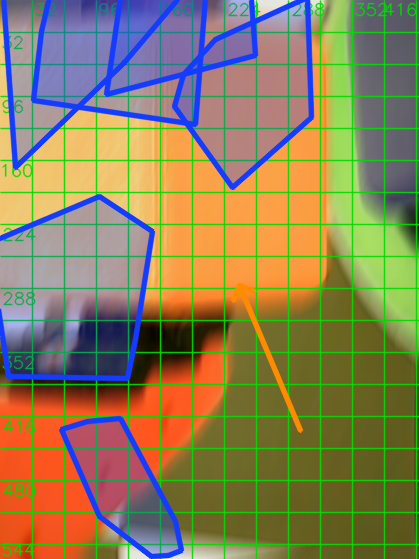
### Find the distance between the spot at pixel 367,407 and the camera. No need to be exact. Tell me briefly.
About 15 centimeters.

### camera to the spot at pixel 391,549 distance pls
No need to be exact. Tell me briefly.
About 15 centimeters.

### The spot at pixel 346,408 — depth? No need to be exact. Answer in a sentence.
That's 15 centimeters.

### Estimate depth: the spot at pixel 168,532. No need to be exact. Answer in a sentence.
I'd estimate 17 centimeters.

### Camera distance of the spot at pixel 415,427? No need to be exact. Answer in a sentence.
It's 14 centimeters away.

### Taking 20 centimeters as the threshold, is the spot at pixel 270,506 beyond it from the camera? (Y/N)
N

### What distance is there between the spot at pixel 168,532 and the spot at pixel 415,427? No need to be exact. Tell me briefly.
roughly 6 centimeters

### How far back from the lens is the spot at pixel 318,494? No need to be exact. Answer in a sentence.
The spot at pixel 318,494 sits about 15 centimeters away.

